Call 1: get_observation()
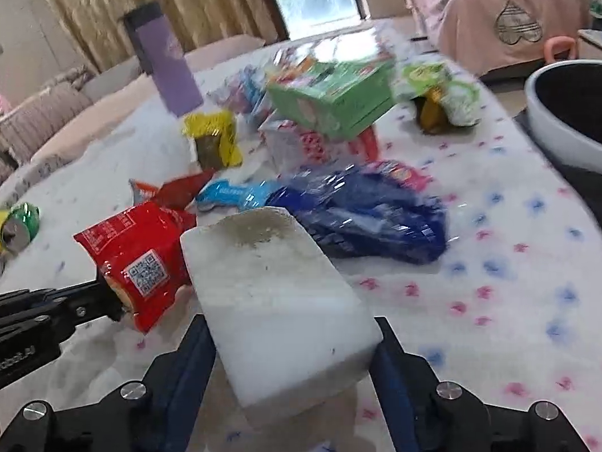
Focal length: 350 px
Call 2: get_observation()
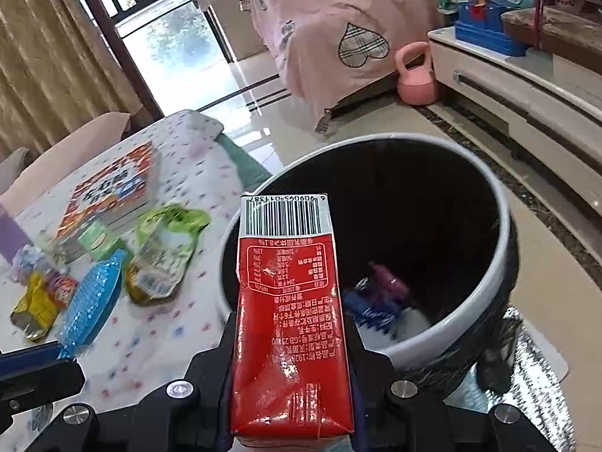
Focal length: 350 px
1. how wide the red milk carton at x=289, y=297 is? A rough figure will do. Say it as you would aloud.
three centimetres
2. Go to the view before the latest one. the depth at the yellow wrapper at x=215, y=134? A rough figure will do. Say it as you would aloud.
thirty centimetres
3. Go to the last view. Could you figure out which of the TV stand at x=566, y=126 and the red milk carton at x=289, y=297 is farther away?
the TV stand
